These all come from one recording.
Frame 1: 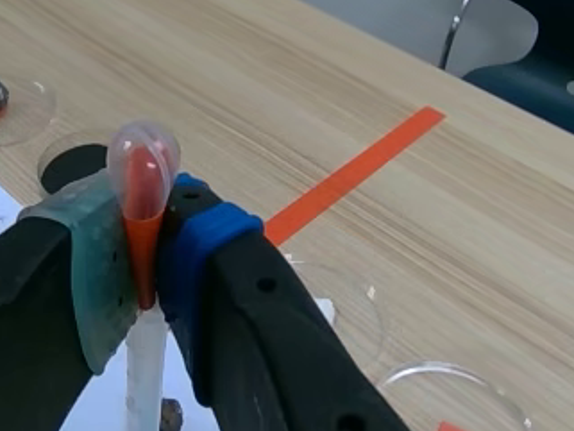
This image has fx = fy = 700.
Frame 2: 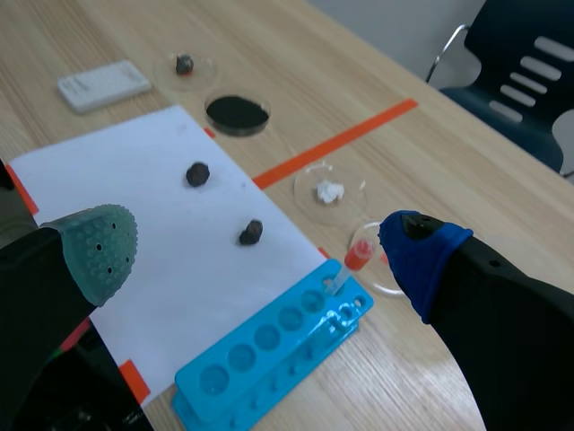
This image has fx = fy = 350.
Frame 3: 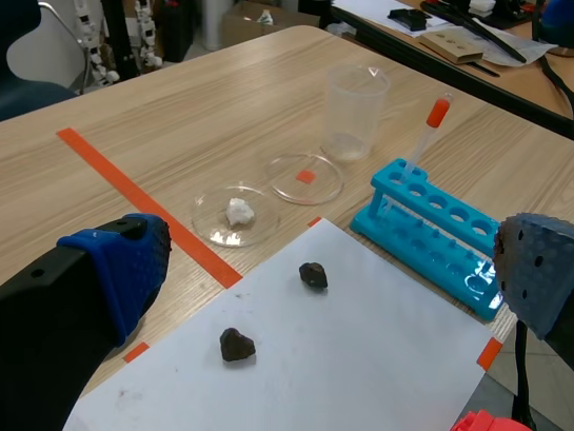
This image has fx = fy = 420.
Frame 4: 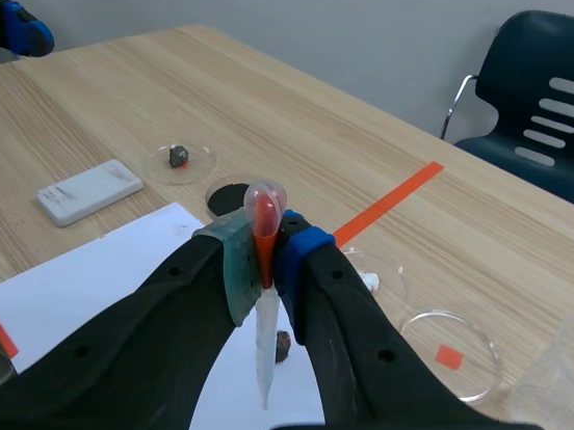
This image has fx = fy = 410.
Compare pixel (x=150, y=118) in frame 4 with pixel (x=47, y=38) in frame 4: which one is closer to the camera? Pixel (x=47, y=38) in frame 4.
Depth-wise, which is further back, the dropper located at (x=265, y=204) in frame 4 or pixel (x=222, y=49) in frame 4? Pixel (x=222, y=49) in frame 4.
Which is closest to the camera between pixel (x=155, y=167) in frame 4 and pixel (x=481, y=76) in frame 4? Pixel (x=155, y=167) in frame 4.
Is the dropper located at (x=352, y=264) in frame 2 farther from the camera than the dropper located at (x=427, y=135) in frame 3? No.
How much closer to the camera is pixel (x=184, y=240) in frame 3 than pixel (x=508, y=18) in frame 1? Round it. 79 cm.
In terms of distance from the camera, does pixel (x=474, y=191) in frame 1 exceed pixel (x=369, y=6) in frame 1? No.
